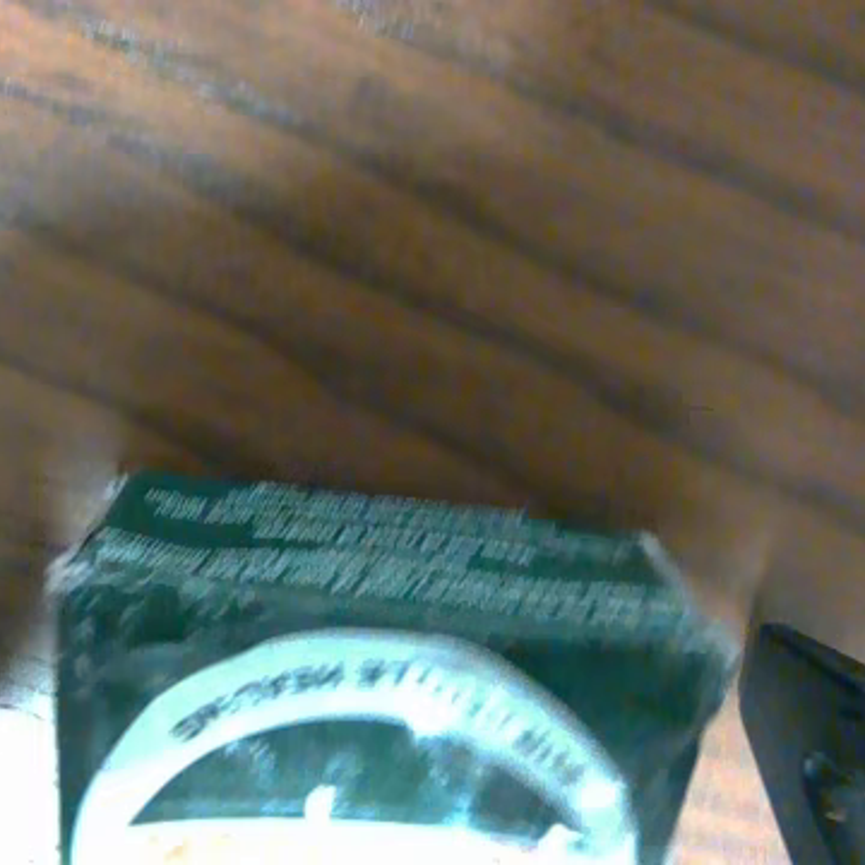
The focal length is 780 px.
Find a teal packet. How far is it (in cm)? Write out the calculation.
Location: (380, 676)
Edges: (58, 669), (731, 669)
Size in the image = 731 - 58 = 673 px
Real size ~ 6.5 cm
Distance from the camera = focal length * real size / size in the image = 780 * 6.5 / 673 = 7.5 cm
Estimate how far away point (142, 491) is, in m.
0.087
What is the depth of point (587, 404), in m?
0.089
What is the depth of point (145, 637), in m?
0.071
